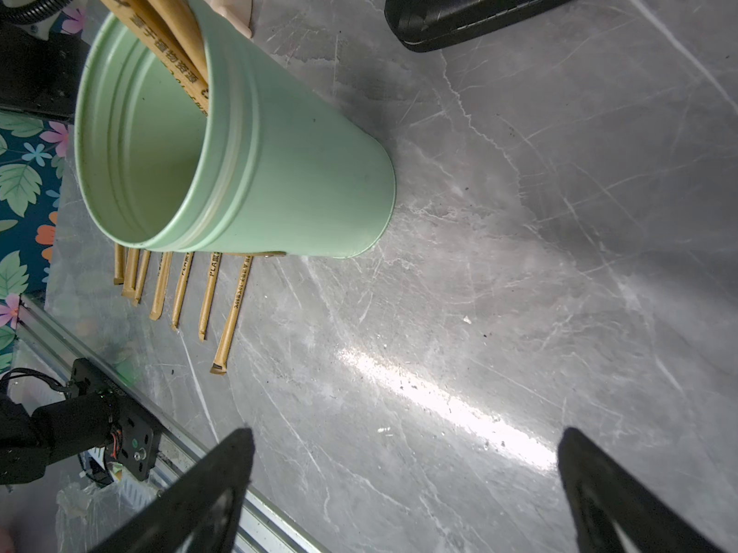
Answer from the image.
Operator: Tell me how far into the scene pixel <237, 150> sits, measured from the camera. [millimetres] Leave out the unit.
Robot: 126
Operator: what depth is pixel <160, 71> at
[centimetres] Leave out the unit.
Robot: 17.3
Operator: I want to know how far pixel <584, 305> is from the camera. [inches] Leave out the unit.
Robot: 7.4
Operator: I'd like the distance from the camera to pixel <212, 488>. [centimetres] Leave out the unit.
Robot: 8.8
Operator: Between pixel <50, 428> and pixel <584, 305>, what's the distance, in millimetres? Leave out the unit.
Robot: 549
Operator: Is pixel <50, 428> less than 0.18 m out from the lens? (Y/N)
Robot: N.
